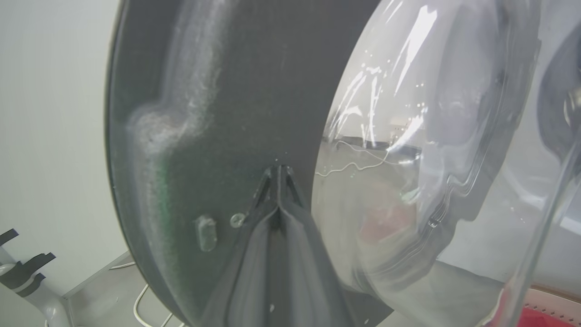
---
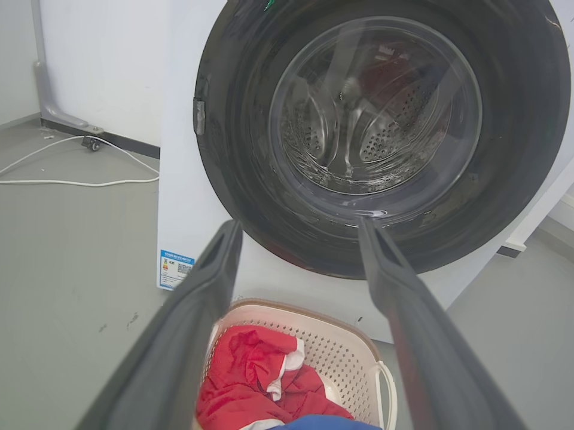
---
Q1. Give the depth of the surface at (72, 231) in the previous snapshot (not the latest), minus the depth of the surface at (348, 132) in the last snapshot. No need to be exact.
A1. 15 centimeters

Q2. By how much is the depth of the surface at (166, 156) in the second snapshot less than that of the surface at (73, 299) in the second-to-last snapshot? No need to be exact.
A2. 20 centimeters

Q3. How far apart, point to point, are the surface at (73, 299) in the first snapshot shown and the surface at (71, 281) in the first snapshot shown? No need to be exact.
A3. ~10 centimeters

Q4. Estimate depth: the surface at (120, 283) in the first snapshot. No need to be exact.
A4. ~75 centimeters

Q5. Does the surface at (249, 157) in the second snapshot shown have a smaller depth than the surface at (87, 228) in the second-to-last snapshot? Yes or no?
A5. yes

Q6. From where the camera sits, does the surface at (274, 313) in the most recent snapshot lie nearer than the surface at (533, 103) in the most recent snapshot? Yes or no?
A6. no

